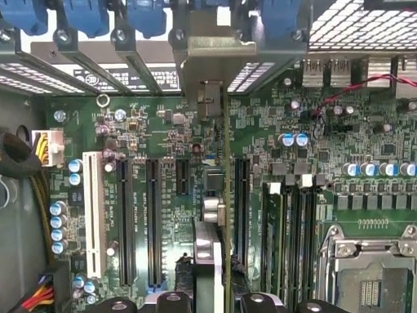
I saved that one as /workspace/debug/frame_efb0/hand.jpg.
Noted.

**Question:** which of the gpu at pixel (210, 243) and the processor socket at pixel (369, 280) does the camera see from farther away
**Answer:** the processor socket

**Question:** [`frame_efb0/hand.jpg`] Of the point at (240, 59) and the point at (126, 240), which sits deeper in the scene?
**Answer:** the point at (126, 240)

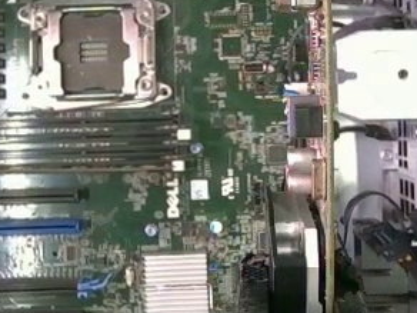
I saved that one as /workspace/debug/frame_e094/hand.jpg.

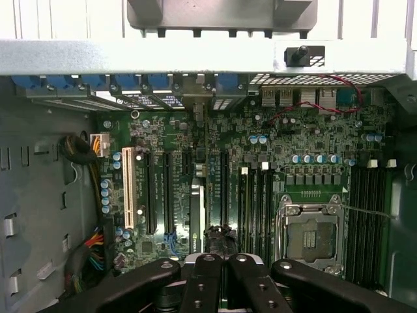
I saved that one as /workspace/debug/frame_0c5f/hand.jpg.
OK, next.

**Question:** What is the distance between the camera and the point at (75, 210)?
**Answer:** about 0.240 meters

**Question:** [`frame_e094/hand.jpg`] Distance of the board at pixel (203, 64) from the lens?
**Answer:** about 0.382 meters

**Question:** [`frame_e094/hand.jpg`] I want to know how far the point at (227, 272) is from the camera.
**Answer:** about 0.388 meters

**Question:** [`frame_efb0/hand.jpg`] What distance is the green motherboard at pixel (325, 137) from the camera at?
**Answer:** about 0.228 meters

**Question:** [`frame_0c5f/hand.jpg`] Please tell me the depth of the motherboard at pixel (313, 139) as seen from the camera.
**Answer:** about 0.277 meters

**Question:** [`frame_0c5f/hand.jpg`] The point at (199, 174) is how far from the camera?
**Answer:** about 0.219 meters

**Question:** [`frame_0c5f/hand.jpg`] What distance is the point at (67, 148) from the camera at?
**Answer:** about 0.212 meters

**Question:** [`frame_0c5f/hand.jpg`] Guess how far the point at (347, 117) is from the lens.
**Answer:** about 0.275 meters

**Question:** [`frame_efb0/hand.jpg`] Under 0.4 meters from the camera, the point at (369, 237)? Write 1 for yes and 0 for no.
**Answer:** 1

